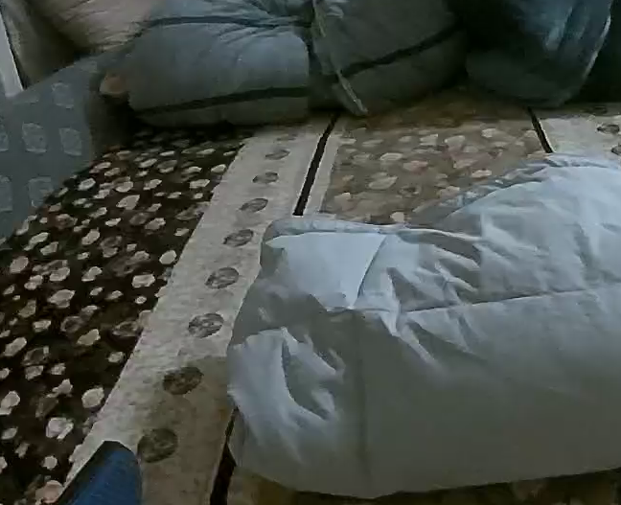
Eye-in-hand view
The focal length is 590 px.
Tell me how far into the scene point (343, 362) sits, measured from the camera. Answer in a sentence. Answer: The z-distance from the camera to point (343, 362) is 17.3 in.
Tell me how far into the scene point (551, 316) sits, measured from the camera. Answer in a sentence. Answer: The z-distance from the camera to point (551, 316) is 15.4 in.
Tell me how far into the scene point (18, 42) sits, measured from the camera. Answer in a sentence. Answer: The z-distance from the camera to point (18, 42) is 66.7 in.
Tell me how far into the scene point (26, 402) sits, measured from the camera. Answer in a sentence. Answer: The z-distance from the camera to point (26, 402) is 26.6 in.
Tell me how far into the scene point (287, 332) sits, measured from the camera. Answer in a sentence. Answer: The z-distance from the camera to point (287, 332) is 18.7 in.
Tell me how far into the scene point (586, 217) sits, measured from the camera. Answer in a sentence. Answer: The z-distance from the camera to point (586, 217) is 17.1 in.
